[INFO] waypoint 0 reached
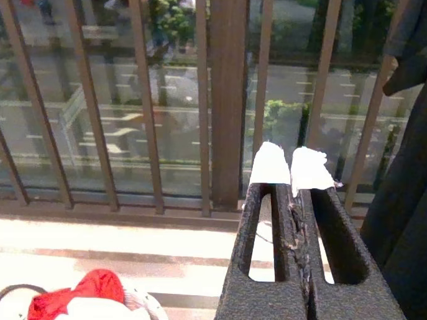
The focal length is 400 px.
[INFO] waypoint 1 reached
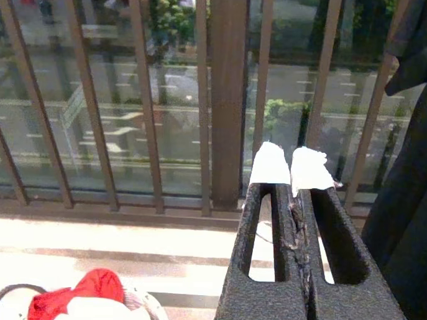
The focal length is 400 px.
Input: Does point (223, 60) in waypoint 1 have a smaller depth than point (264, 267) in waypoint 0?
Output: Yes.
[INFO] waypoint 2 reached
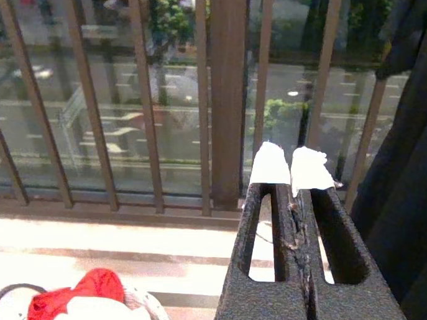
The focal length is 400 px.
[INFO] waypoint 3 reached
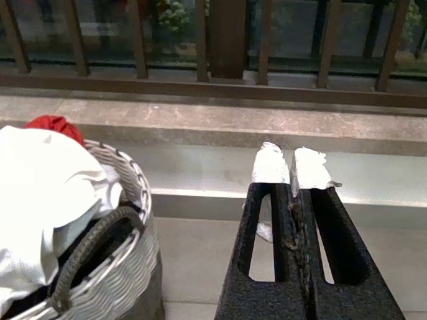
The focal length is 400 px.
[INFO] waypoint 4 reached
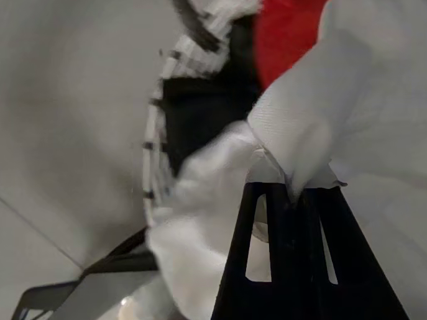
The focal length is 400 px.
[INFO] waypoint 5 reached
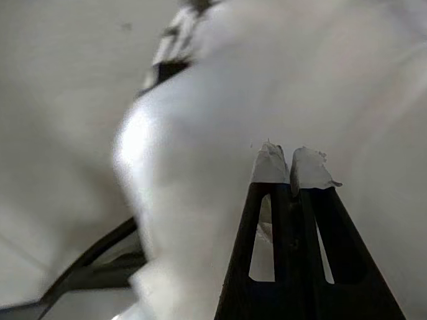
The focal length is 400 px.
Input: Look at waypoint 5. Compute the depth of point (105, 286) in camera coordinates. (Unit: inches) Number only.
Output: 16.7
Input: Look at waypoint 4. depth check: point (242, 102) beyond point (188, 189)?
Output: Yes.
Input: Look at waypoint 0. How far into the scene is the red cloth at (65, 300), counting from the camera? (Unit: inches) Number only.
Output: 35.2
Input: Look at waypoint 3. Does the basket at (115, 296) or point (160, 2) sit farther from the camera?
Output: point (160, 2)
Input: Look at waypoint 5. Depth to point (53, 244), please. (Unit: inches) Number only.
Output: 29.8
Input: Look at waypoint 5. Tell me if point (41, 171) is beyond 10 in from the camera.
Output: Yes.
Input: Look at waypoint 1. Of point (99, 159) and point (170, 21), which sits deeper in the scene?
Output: point (99, 159)
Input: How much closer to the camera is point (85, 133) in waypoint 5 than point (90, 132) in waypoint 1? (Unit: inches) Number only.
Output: 13.9
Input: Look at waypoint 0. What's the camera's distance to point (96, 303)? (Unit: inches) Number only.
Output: 32.3
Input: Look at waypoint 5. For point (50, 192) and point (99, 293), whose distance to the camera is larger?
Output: point (50, 192)
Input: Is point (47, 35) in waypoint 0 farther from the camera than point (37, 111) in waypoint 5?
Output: Yes.
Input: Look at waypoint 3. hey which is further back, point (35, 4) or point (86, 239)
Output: point (35, 4)
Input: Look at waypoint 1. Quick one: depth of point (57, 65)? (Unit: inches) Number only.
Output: 36.0
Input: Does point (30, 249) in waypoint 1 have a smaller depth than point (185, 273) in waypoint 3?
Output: No.
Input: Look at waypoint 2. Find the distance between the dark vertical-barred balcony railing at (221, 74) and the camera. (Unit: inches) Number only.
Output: 34.6
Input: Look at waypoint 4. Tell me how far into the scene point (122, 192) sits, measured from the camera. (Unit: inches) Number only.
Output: 31.0
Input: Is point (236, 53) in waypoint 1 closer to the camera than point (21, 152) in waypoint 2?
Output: Yes.
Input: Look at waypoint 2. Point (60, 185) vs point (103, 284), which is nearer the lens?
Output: point (103, 284)
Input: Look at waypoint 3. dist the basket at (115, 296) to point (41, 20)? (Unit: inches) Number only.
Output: 24.2
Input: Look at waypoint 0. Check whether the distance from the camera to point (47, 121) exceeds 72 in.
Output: No.
